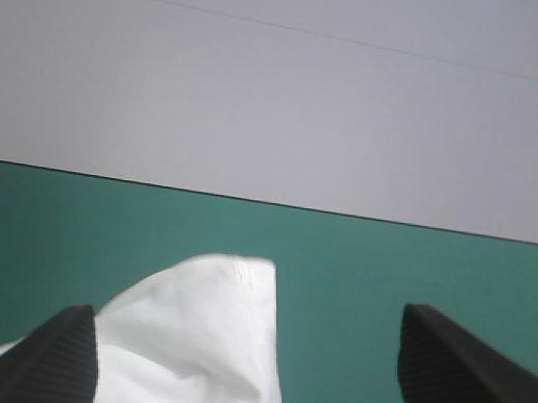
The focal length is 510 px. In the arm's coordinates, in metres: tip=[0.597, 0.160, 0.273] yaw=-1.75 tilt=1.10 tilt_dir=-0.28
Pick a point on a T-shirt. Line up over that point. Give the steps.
T-shirt: at (193, 367)
Where the gripper would land: below the picture
Error right in the picture ≈ 0.005 m
Error up in the picture ≈ 0.061 m
Picture right, in the arm's axes = (cos(yaw), sin(yaw)) = (cos(-1.75), sin(-1.75)) = (-0.178, -0.984)
Picture up, in the arm's axes = (-sin(yaw), cos(yaw)) = (0.984, -0.178)
Move = error right × picture right + error up × picture up = 0.005 × (-0.178, -0.984) + 0.061 × (0.984, -0.178) = (0.059, -0.016) m
New position = tip + move = (0.597, 0.160) + (0.059, -0.016) = (0.656, 0.144) m
Length of the move = √(0.059² + (-0.016)²) = 0.061 m
Lined up already (within 0.02 m)? 0.061 ≥ 0.02, so no
